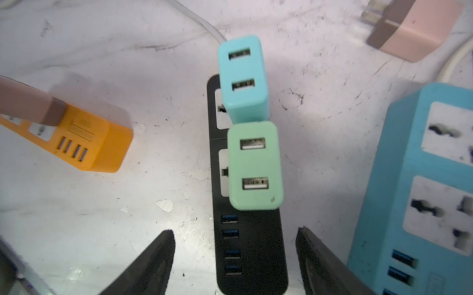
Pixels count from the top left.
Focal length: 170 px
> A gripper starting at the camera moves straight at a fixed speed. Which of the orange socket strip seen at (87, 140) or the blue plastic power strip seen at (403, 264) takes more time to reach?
the orange socket strip
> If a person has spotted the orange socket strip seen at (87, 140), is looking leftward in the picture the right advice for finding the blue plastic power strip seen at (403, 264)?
no
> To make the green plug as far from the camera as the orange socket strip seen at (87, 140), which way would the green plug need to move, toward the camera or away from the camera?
away from the camera
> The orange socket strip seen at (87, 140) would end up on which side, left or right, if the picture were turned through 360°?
left
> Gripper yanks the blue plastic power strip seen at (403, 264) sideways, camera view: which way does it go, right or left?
left
